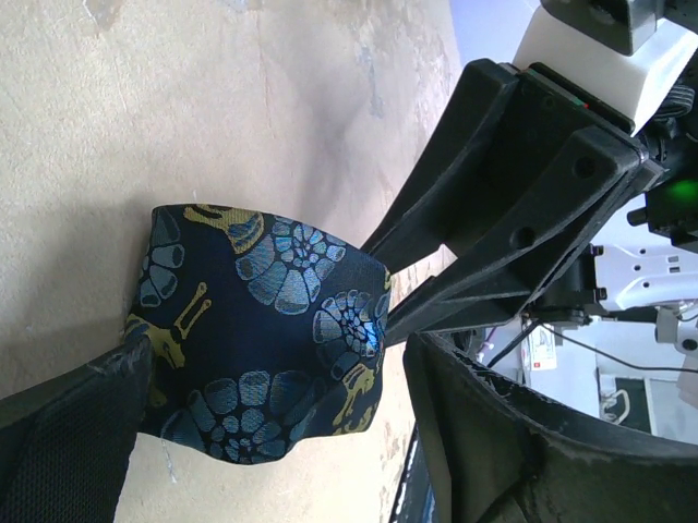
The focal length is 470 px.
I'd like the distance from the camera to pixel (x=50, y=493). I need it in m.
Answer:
0.084
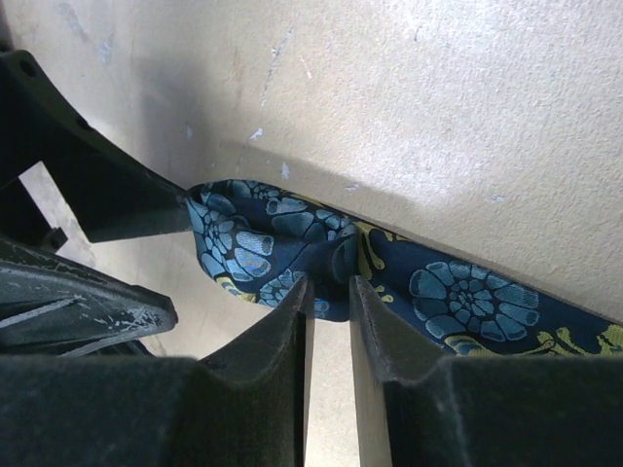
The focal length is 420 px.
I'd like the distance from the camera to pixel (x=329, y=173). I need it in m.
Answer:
0.169
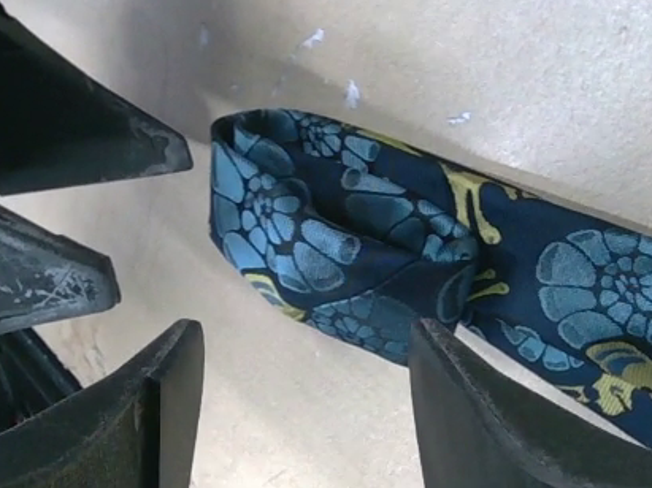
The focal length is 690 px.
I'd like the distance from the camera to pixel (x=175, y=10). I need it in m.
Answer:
0.249
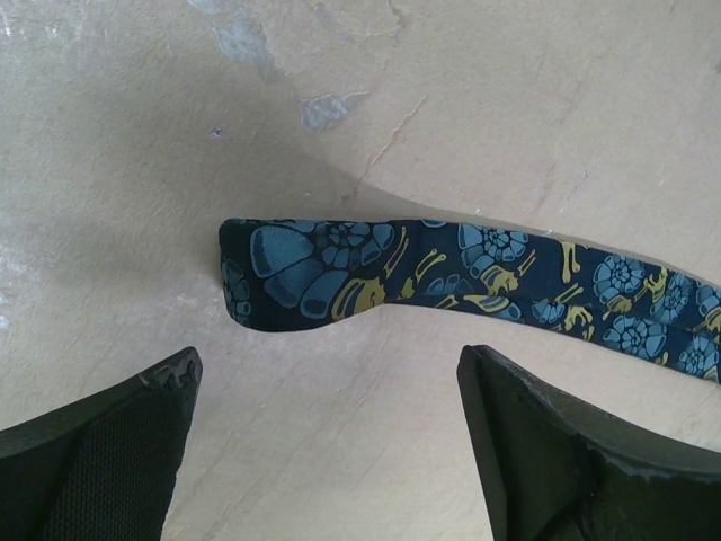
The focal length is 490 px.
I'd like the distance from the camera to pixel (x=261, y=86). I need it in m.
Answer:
0.171
